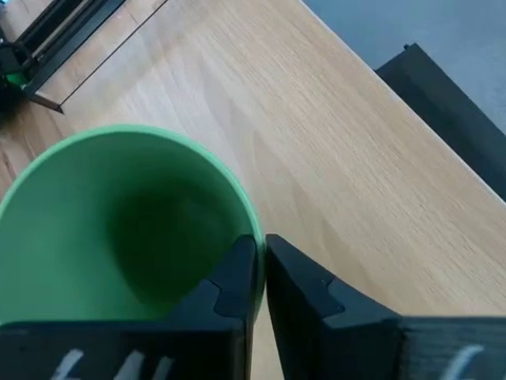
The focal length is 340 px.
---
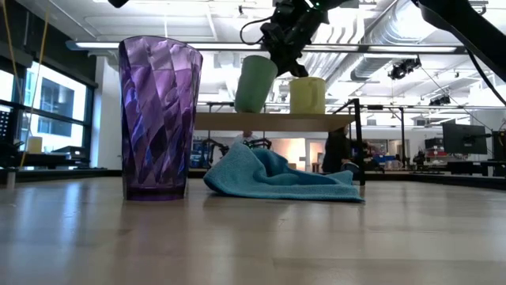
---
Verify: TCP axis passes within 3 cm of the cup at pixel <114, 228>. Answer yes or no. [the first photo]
no
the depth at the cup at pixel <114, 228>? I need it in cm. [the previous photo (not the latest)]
roughly 15.2 cm
